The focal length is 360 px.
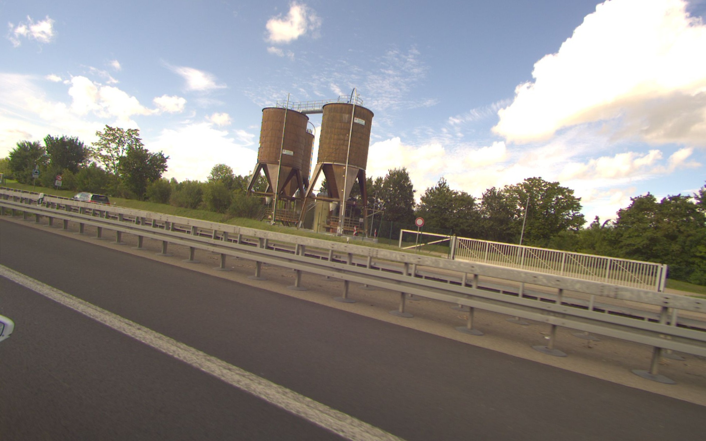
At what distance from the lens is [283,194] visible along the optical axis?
5224 cm

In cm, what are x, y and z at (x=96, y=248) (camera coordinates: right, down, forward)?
(-758, 52, 1064)

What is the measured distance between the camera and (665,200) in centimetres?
3702

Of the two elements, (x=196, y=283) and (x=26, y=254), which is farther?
(x=26, y=254)

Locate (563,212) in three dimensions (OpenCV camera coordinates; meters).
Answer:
(26.70, -2.22, 46.28)

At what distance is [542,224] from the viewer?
144 feet

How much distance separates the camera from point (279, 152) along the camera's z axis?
48.0 metres

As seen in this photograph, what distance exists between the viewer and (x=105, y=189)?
50.7 meters

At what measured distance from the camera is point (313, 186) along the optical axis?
1740 inches

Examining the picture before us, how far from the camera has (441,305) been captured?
9.07 meters

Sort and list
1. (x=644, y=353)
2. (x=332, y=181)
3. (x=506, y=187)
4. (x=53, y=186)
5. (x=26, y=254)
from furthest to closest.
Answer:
(x=53, y=186) → (x=506, y=187) → (x=332, y=181) → (x=26, y=254) → (x=644, y=353)

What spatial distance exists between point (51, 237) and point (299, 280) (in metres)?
8.57

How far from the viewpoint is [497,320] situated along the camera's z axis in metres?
8.16

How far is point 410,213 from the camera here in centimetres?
5740

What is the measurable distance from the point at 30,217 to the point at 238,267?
15.5 metres

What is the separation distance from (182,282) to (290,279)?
312 cm

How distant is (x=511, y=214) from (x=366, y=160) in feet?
65.8

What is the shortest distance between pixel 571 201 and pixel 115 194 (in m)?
59.3

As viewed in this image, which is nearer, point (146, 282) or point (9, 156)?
point (146, 282)

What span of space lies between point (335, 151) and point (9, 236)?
112 feet

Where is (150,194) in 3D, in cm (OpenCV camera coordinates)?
(-2524, -421, 4480)

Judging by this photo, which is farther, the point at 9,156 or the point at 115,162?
the point at 9,156

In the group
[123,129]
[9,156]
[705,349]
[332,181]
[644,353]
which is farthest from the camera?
[9,156]
